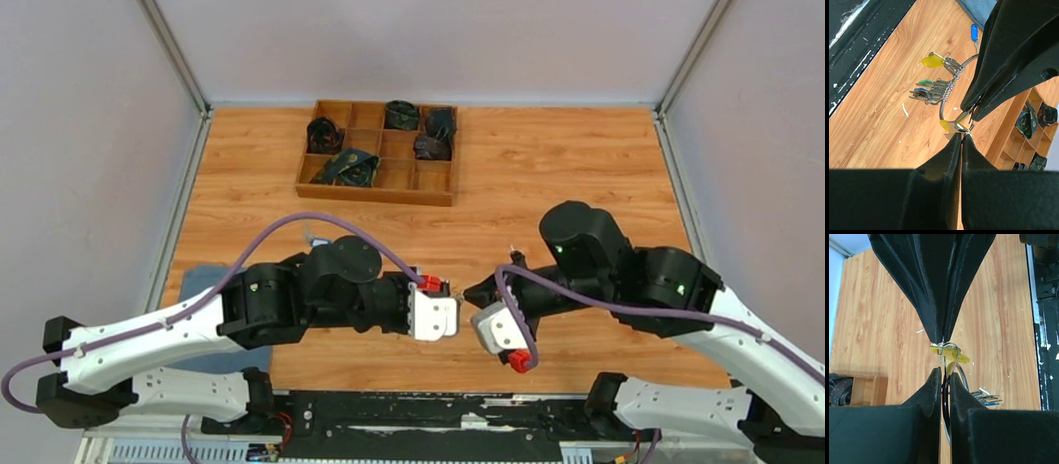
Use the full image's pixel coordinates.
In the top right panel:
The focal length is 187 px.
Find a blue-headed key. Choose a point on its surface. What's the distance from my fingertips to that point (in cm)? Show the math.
Where the fingertips would meet: pixel (962, 138), depth ≈ 14.9 cm
Blue-headed key: pixel (972, 31), depth ≈ 51.9 cm
Ahead = object depth − fingertip depth = 51.9 − 14.9 = 37.0 cm
Right of the fingertips ≈ 1.4 cm
Down from the fingertips ≈ -25.0 cm
Total distance = √(ahead² + right² + down²) = √(37.0² + 1.4² + (-25.0)²) = 44.7 cm
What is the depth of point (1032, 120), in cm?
61.8
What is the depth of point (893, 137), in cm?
40.7
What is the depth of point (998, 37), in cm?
9.2
